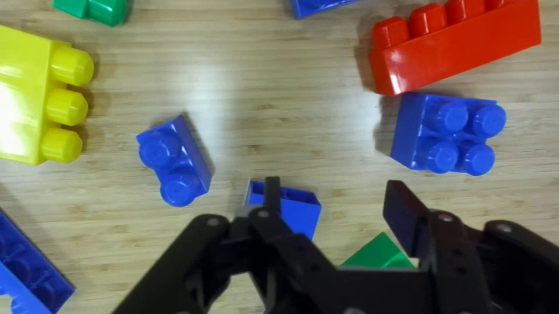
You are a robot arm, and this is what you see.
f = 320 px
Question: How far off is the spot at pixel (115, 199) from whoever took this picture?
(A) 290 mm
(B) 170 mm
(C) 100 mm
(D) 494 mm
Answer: A

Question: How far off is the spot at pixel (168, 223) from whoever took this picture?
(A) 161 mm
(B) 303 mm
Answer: B

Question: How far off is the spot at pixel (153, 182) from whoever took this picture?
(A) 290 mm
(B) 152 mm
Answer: A

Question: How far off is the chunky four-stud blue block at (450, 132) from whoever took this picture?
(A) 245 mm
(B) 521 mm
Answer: A

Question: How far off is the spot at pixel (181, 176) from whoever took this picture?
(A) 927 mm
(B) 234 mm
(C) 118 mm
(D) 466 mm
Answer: B

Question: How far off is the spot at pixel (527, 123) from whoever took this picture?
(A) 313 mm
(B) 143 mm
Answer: A

